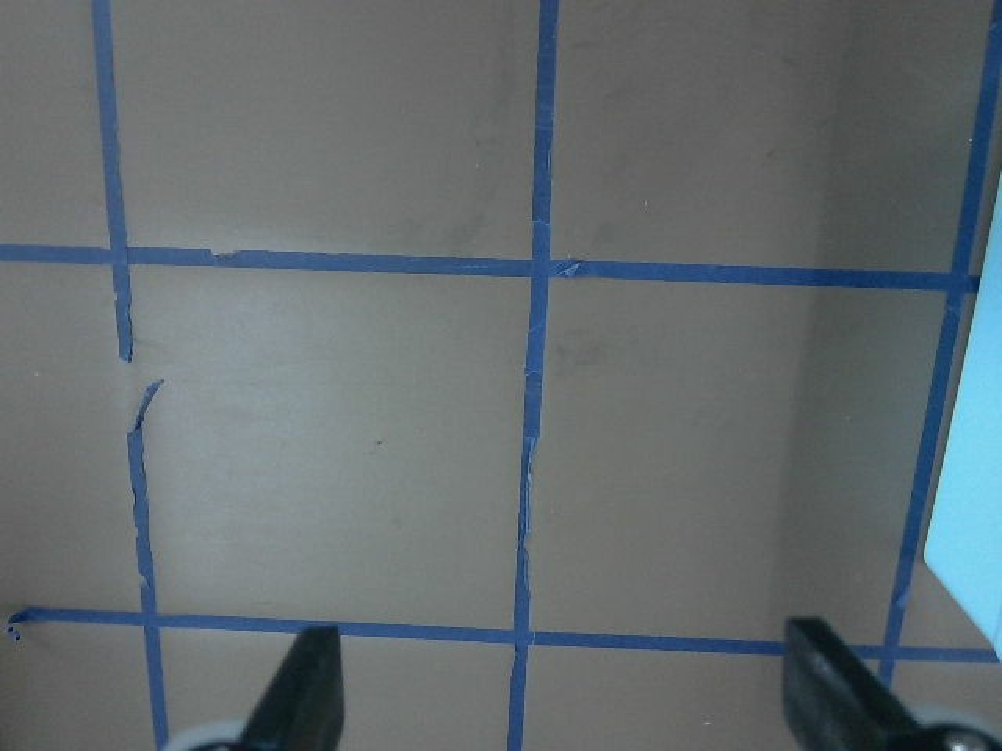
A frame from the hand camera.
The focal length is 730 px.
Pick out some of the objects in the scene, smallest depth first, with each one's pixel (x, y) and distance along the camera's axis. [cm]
- blue tape: [102, 30], 39.9 cm
- blue tape: [974, 186], 40.0 cm
- blue tape: [540, 174], 40.7 cm
- blue tape: [777, 276], 41.6 cm
- blue tape: [138, 255], 42.7 cm
- blue tape: [8, 252], 43.0 cm

